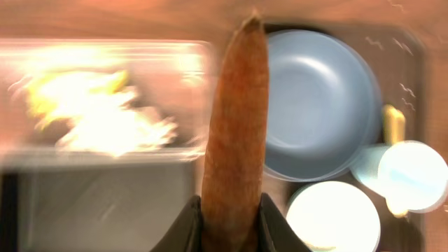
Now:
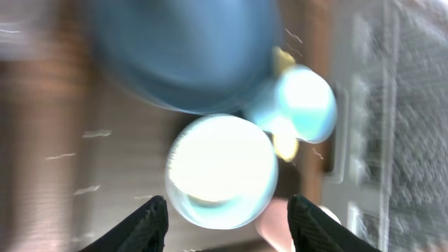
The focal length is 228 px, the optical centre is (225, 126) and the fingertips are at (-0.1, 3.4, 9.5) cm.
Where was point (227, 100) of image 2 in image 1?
[339, 167]
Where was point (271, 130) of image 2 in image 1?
[380, 193]
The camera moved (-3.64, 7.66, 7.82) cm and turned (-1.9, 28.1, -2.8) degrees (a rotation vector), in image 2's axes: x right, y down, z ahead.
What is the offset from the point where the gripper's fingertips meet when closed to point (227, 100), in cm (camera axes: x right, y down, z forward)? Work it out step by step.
Match in image 1: (339, 167)
Lens distortion: small
Without the rotation = (339, 167) rotated by (1.9, -28.1, 2.8) degrees = (217, 158)
Disparity in y = 158 - 100 = 58 px
Pixels from centre = 158 - 126 = 32 px
Depth = (focal length × move down - pixels from centre × move ahead) / disparity = (228 × 7.66 - 32 × 7.82) / 58 = (1746.48 - 250.24) / 58 = 1496.24 / 58 = 25.8 cm
Right of the camera = (x - centre x) × depth / focal length = (227 - 225) × 25.8 / 228 = 0.2 cm
Down from the camera = (y - centre y) × depth / focal length = (100 - 126) × 25.8 / 228 = -2.9 cm
From the fingertips = (right, down, depth) - fingertips = (0.2, -2.9, 25.8) - (-0.1, 3.4, 9.5) = (0.3, -6.3, 16.3) cm
Between the fingers? no
